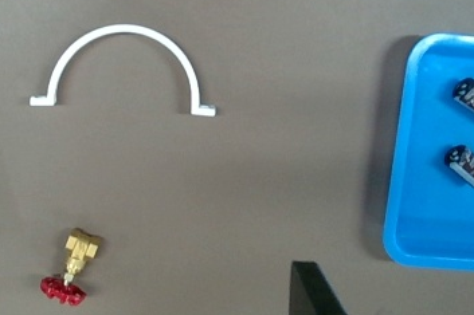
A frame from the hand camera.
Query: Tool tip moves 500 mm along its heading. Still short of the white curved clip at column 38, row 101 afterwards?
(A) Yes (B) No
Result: B
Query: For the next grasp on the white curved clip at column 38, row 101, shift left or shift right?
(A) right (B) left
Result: B
